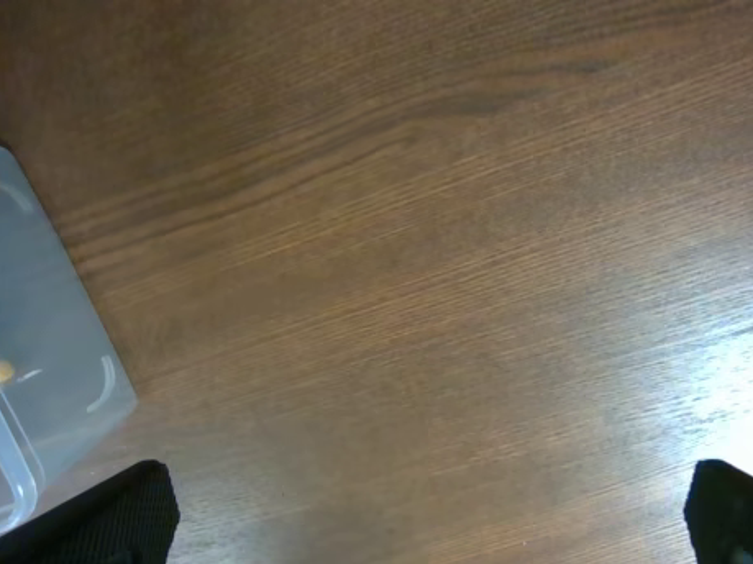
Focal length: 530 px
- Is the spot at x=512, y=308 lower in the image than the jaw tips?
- no
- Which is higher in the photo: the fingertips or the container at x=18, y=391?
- the container at x=18, y=391
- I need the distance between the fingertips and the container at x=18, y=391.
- ~22.8 centimeters
